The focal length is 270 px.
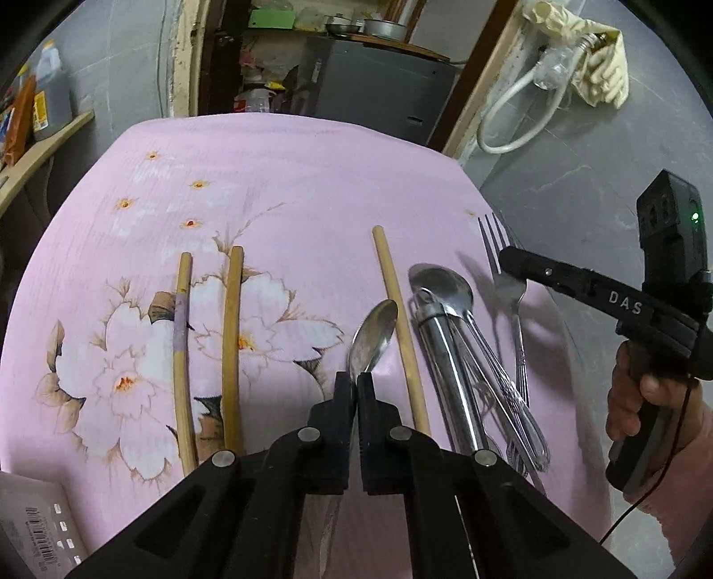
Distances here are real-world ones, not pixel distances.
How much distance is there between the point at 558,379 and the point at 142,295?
0.304 metres

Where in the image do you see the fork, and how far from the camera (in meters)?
(510, 287), 0.164 meters

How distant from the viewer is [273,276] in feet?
0.510

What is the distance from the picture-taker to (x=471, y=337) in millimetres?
166

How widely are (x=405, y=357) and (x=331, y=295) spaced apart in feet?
0.181

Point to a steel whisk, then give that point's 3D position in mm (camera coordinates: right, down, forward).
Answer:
(450,370), at (54, 33, 141)

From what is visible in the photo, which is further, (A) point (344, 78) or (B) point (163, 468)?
(A) point (344, 78)

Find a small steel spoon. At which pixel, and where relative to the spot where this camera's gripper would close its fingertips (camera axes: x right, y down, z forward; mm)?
(373, 339), offset (11, -20, 12)

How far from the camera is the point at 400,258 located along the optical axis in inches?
7.60

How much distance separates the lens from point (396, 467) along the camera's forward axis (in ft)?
0.229

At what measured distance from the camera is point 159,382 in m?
0.107

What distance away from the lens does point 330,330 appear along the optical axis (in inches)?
5.83

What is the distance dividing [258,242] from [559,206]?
2.167 feet

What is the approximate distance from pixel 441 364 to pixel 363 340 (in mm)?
46

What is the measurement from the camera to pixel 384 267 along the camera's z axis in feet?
0.598

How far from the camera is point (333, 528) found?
9.5 centimetres

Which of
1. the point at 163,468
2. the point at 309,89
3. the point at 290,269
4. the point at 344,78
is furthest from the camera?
the point at 309,89

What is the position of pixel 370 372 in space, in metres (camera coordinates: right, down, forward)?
(0.009, 0.031, 0.135)

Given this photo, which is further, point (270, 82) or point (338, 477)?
point (270, 82)

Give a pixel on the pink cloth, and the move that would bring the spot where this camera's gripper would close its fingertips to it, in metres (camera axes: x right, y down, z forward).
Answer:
(290, 177), offset (-0.052, -0.146, 0.077)

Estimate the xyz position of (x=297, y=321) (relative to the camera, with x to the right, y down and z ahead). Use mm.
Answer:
(-29, 6, 145)

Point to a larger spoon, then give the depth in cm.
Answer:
(441, 284), 17.9 cm
